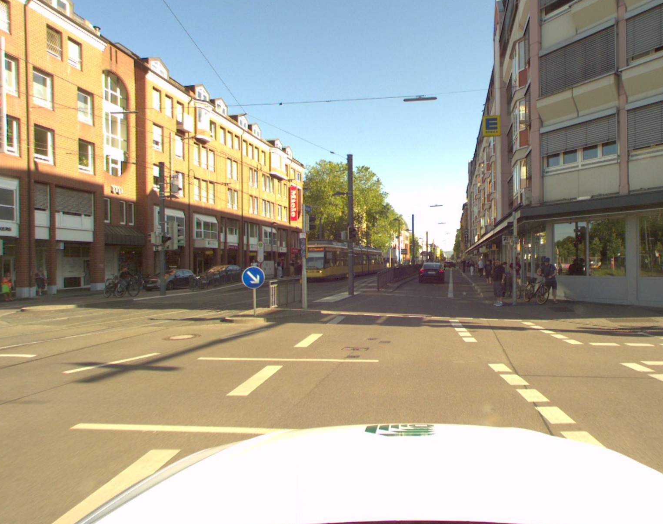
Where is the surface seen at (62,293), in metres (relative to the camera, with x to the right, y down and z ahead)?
(-16.14, 1.93, 28.81)

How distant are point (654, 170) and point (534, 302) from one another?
5.88 meters

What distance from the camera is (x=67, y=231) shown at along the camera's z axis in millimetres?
29302

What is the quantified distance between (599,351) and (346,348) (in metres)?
4.53

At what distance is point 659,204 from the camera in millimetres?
11874

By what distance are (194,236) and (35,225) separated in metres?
15.0

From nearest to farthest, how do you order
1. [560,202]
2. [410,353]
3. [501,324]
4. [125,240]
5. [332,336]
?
[410,353] → [332,336] → [501,324] → [560,202] → [125,240]

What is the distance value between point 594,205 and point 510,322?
241 inches

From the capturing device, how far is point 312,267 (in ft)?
111

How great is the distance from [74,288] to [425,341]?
3198cm

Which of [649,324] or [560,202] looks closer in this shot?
[649,324]

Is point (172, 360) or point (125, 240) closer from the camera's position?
point (172, 360)

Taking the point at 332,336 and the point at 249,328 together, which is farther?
the point at 249,328

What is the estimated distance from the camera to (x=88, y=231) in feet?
101

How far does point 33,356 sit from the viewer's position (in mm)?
8054

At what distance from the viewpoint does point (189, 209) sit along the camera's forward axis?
135 ft

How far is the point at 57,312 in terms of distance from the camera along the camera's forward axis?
15.5 m

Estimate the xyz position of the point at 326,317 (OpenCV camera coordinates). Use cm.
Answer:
(-4, 157, 1217)

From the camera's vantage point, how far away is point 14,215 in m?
25.6

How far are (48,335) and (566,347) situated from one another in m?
10.9

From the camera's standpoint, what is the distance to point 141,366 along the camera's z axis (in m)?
6.95

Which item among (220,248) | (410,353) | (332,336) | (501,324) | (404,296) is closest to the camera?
(410,353)

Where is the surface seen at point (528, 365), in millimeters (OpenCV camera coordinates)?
(3031, 1569, 6059)
